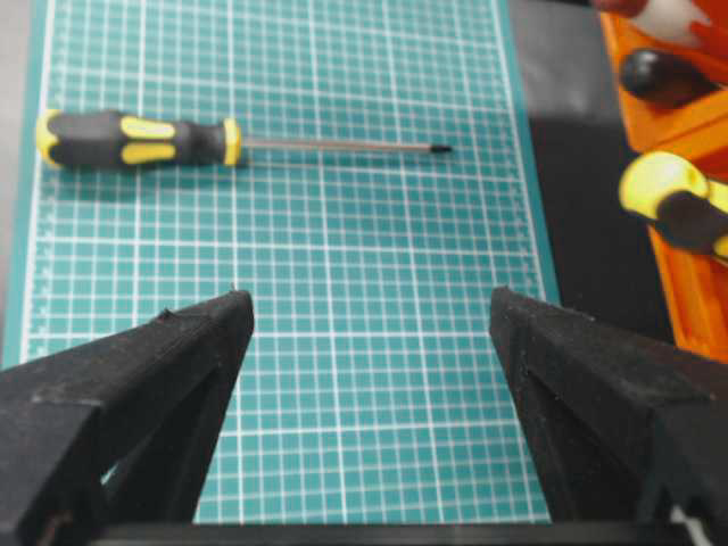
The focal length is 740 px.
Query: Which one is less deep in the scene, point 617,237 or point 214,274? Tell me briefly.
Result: Point 214,274 is in front.
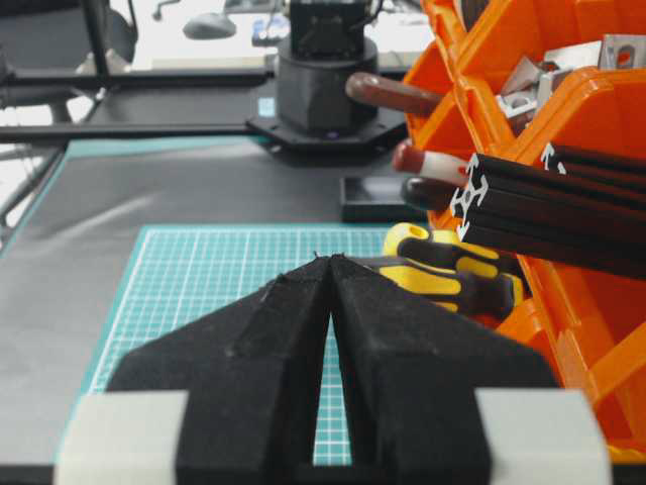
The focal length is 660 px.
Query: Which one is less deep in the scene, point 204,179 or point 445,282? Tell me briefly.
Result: Point 445,282 is in front.
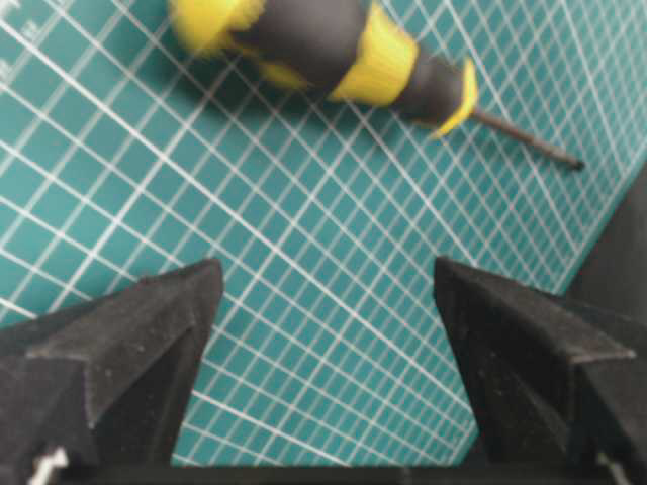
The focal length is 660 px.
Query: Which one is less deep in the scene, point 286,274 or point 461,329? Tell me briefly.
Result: Point 461,329 is in front.
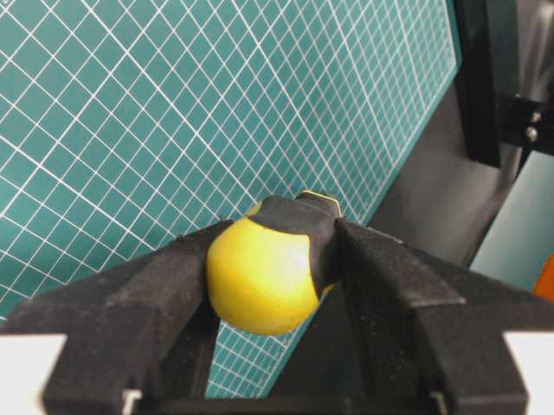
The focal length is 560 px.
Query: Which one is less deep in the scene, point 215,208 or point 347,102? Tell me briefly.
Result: Point 215,208 is in front.
